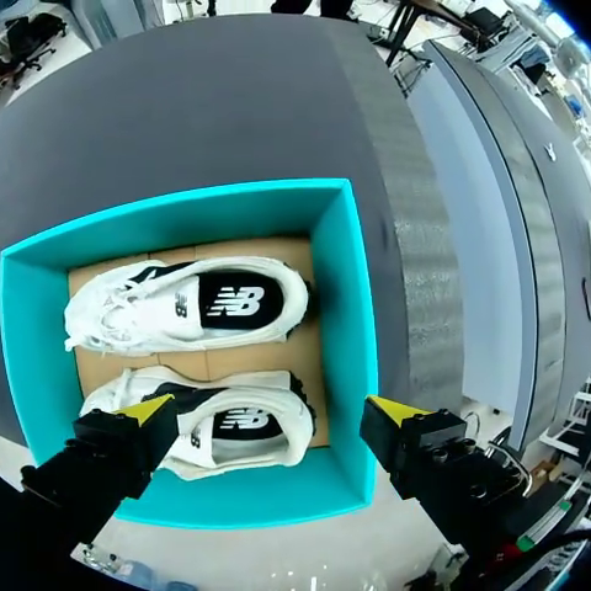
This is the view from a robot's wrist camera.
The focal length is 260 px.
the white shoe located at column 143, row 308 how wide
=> The true width of the white shoe located at column 143, row 308 is 7.6 centimetres.
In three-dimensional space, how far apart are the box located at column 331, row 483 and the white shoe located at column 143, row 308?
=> Straight-line distance, the box located at column 331, row 483 to the white shoe located at column 143, row 308: 26.4 centimetres.
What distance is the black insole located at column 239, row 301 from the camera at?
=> The range from the camera to the black insole located at column 239, row 301 is 26.5 centimetres.
